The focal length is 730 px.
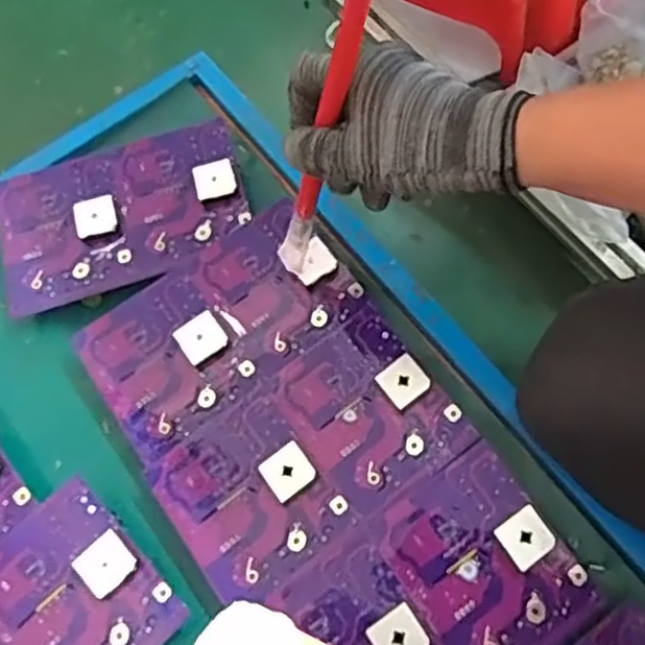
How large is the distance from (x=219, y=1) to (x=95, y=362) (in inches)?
26.33

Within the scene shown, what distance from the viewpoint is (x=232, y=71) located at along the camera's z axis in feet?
3.273

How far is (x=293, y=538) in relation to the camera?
501 millimetres

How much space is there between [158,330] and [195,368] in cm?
4.4

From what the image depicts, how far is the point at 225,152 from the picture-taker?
624 mm

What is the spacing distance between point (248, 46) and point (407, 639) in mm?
800

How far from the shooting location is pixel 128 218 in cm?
61.5

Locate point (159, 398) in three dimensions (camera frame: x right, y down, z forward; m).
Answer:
(-0.117, 0.054, 0.555)

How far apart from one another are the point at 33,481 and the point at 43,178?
0.809ft

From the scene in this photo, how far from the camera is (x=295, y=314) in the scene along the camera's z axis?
1.846 feet

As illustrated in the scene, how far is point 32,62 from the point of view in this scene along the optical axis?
1.047 metres

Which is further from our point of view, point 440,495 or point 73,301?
point 73,301

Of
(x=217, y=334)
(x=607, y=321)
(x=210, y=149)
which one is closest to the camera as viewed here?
(x=607, y=321)

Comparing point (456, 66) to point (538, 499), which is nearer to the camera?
point (538, 499)

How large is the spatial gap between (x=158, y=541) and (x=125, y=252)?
224 mm

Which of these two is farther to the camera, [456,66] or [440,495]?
[456,66]

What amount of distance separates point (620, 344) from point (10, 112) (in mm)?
891

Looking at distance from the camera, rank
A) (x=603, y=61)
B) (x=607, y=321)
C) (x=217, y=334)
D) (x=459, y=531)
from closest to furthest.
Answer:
(x=607, y=321), (x=459, y=531), (x=217, y=334), (x=603, y=61)

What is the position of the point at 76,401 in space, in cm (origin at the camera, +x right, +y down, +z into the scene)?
(-18.6, 5.9, 59.1)

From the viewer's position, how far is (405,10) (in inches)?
34.38

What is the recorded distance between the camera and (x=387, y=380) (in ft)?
1.700

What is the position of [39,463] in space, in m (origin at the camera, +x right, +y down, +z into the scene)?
(-0.206, 0.103, 0.574)

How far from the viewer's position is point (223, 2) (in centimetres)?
102.8
